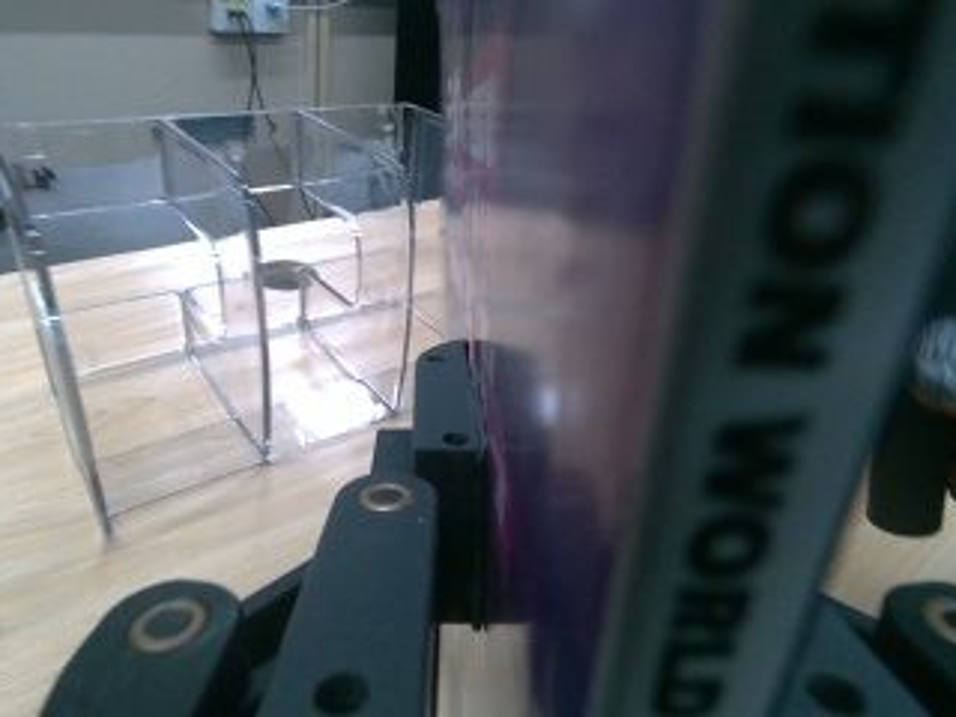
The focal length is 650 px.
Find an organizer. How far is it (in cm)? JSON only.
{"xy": [213, 231], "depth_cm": 31.0}
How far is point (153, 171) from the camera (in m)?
0.347
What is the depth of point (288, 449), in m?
0.346
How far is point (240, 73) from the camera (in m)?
1.472
